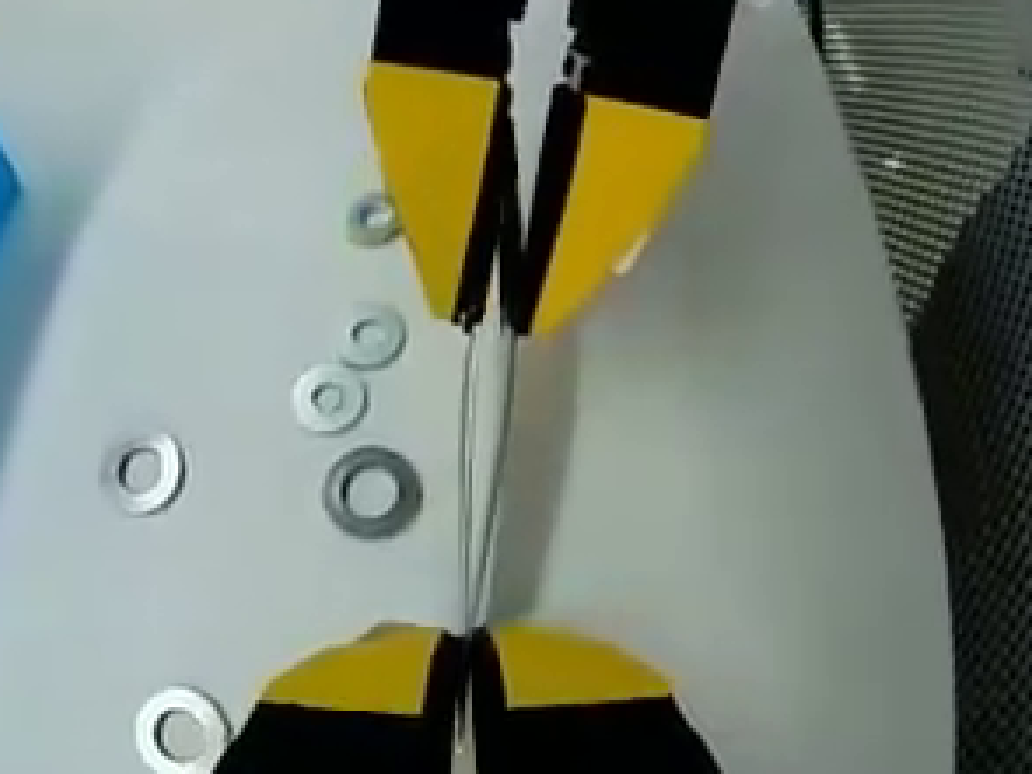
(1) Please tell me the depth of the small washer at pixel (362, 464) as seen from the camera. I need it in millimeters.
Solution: 145 millimeters
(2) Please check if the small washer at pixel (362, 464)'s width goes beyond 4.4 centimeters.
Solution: No
